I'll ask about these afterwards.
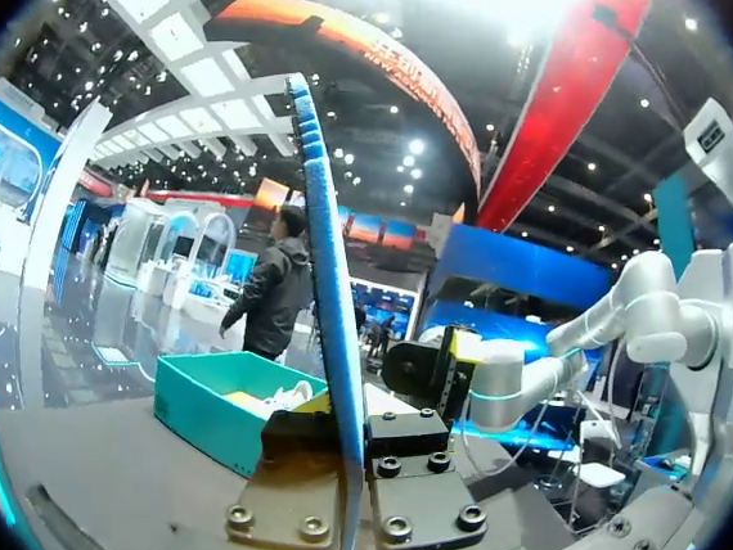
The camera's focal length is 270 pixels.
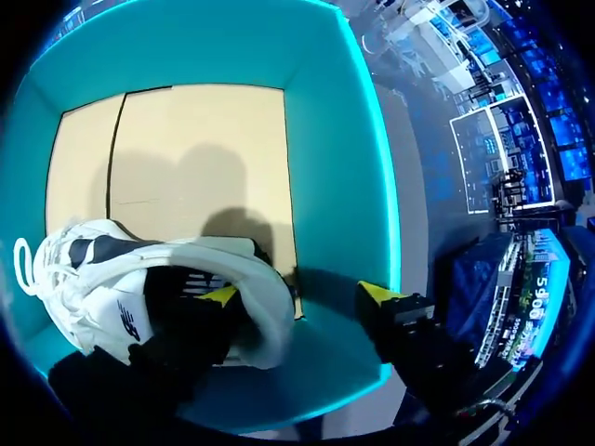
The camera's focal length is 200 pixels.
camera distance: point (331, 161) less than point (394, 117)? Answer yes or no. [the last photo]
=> yes
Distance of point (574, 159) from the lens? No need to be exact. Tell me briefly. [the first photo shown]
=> It's 3.5 m away.
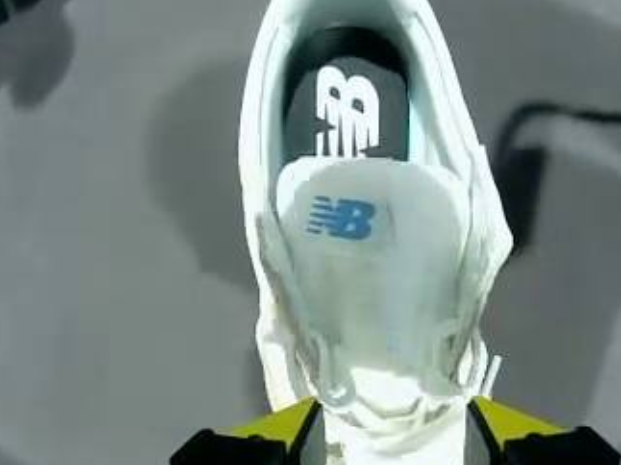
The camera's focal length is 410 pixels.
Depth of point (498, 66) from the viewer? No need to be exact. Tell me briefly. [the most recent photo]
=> It's about 0.2 m away.
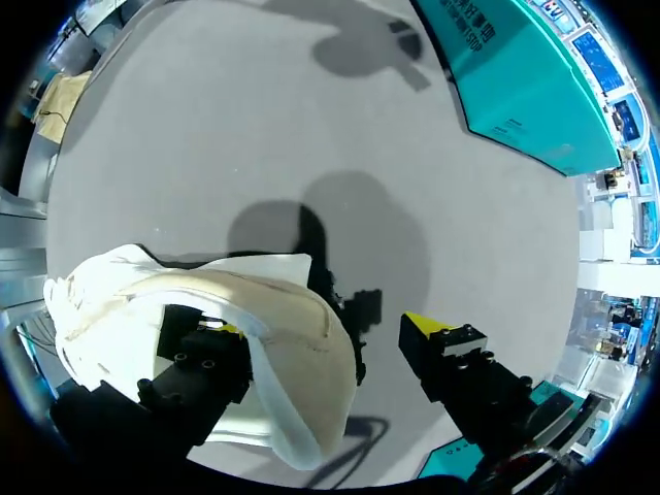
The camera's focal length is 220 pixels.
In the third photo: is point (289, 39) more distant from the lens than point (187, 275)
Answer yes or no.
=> no
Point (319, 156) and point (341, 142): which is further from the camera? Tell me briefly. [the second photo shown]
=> Point (319, 156) is the more distant one.
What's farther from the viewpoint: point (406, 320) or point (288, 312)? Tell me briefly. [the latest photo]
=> Point (406, 320) sits farther back.
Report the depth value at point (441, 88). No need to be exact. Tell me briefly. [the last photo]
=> 0.2 m, roughly.
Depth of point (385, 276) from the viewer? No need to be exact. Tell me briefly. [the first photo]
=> Estimated at 6.7 m.
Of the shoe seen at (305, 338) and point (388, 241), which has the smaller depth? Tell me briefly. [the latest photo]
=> That would be the shoe seen at (305, 338).
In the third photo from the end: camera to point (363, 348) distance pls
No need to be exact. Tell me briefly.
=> That's 0.1 m.
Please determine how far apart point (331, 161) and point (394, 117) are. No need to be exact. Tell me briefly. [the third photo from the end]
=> About 0.3 m, straight-line.
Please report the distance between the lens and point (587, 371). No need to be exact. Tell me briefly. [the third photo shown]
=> Roughly 0.2 m from the viewpoint.
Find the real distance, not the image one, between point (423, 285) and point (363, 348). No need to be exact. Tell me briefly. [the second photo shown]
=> I'd say 0.3 m.
